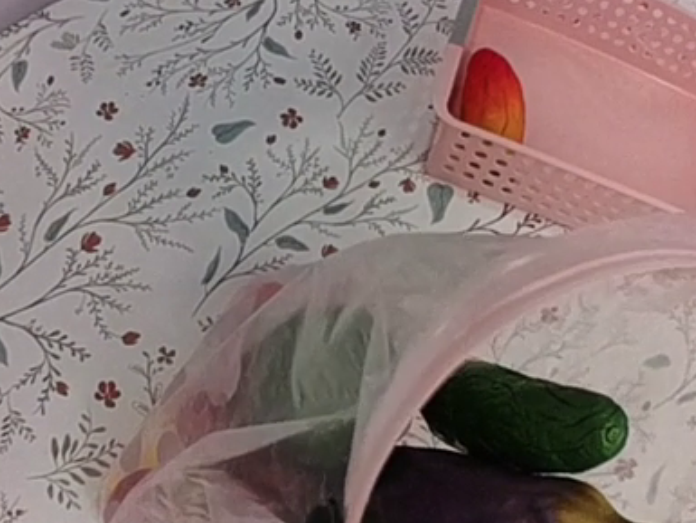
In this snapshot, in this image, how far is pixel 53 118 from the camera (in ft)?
1.406

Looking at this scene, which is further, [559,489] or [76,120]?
[76,120]

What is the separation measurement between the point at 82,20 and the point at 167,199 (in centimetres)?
19.5

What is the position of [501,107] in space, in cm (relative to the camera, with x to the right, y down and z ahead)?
(10.9, -10.7, 41.6)

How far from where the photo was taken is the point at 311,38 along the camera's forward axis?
480mm

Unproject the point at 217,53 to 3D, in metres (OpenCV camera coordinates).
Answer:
(-0.104, -0.165, 0.465)

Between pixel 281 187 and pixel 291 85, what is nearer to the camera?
pixel 281 187

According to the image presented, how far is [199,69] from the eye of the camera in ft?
1.503

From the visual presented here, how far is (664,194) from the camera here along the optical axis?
463mm

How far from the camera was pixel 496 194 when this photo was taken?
0.436 metres

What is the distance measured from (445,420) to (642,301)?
0.283m

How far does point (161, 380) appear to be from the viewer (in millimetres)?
374

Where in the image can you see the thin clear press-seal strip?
(624, 243)

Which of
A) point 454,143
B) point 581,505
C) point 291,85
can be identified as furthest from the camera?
point 291,85

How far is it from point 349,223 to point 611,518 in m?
0.287

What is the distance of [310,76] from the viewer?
0.466 m

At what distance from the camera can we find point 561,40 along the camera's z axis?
0.507m

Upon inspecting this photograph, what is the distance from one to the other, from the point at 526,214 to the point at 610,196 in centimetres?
7.3
